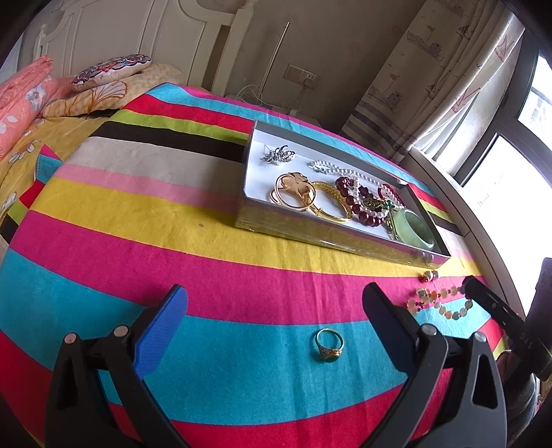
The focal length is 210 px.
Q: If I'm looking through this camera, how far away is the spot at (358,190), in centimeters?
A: 28 centimeters.
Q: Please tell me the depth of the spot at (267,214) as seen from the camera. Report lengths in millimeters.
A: 154 millimeters.
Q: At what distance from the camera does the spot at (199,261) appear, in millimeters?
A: 137 millimeters.
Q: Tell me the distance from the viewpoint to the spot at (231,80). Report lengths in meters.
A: 0.87 meters.
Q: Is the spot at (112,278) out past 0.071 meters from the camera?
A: Yes.
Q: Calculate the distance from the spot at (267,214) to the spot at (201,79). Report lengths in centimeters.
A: 105 centimeters.
